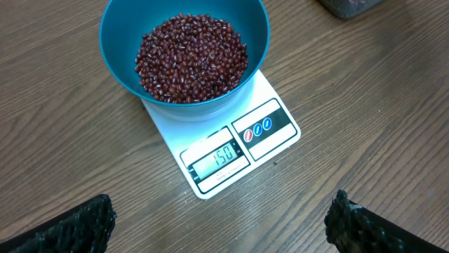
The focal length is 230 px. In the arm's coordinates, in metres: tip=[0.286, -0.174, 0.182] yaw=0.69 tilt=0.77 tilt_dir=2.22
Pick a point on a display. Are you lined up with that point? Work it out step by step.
Display: pixel (224, 154)
Where the gripper would land if lowered straight down: (218, 203)
Offset right in the picture ≈ 0.006 m
Offset up in the picture ≈ 0.056 m
Picture right, in the arm's axes = (cos(yaw), sin(yaw)) = (cos(0.69), sin(0.69)) = (0.771, 0.637)
Picture up, in the arm's axes = (-sin(yaw), cos(yaw)) = (-0.637, 0.771)
Move = offset right × picture right + offset up × picture up = 0.006 × (0.771, 0.637) + 0.056 × (-0.637, 0.771) = (-0.031, 0.047) m
New position = tip + move = (0.286, -0.174) + (-0.031, 0.047) = (0.255, -0.127) m
Distance to move = √((-0.031)² + 0.047²) = 0.056 m
Lined up (within 0.02 m)? 0.056 ≥ 0.02, so no
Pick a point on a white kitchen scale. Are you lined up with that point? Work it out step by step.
White kitchen scale: pixel (270, 130)
Where the gripper would land if lowered straight down: (218, 203)
Offset right in the picture ≈ 0.063 m
Offset up in the picture ≈ 0.088 m
Picture right, in the arm's axes = (cos(yaw), sin(yaw)) = (cos(0.69), sin(0.69)) = (0.771, 0.637)
Picture up, in the arm's axes = (-sin(yaw), cos(yaw)) = (-0.637, 0.771)
Move = offset right × picture right + offset up × picture up = 0.063 × (0.771, 0.637) + 0.088 × (-0.637, 0.771) = (-0.007, 0.108) m
New position = tip + move = (0.286, -0.174) + (-0.007, 0.108) = (0.279, -0.066) m
Distance to move = √((-0.007)² + 0.108²) = 0.108 m
Lined up (within 0.02 m)? 0.108 ≥ 0.02, so no
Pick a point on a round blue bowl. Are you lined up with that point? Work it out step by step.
Round blue bowl: pixel (120, 42)
Where the gripper would land if lowered straight down: (218, 203)
Offset right in the picture ≈ -0.111 m
Offset up in the picture ≈ 0.166 m
Picture right, in the arm's axes = (cos(yaw), sin(yaw)) = (cos(0.69), sin(0.69)) = (0.771, 0.637)
Picture up, in the arm's axes = (-sin(yaw), cos(yaw)) = (-0.637, 0.771)
Move = offset right × picture right + offset up × picture up = -0.111 × (0.771, 0.637) + 0.166 × (-0.637, 0.771) = (-0.191, 0.057) m
New position = tip + move = (0.286, -0.174) + (-0.191, 0.057) = (0.095, -0.117) m
Distance to move = √((-0.191)² + 0.057²) = 0.199 m
Lined up (within 0.02 m)? 0.199 ≥ 0.02, so no
